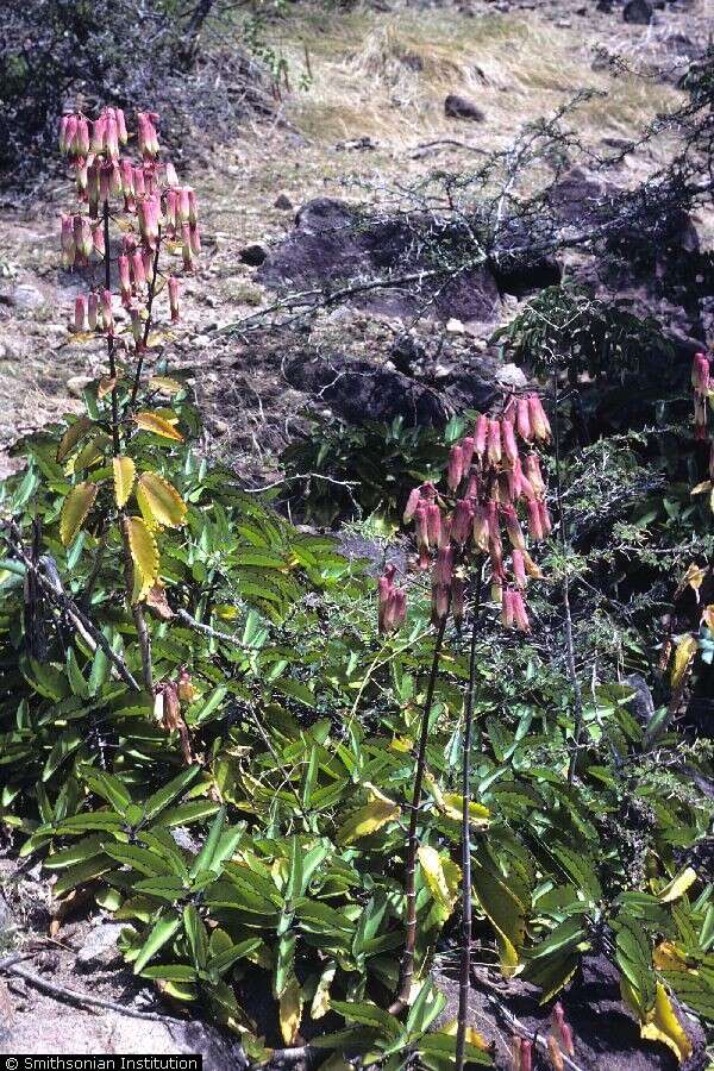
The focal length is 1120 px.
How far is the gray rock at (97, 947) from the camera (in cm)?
283.0
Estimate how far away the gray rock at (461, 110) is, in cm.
1006.2
